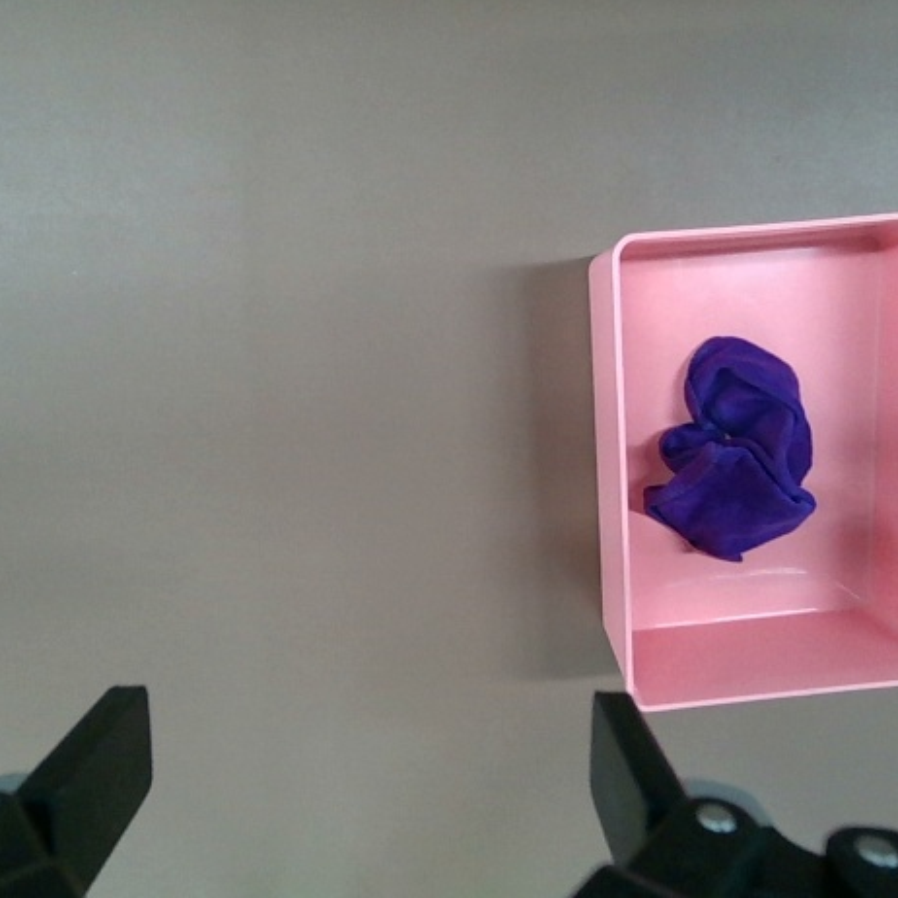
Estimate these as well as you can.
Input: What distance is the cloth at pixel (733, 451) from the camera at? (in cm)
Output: 52.0cm
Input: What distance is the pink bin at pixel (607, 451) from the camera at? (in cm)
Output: 52.8cm
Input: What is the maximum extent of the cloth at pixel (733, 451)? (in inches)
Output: 6.0in
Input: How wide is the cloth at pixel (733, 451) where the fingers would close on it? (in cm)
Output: 10.0cm
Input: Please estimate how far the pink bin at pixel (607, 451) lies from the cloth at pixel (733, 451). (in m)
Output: 0.086m
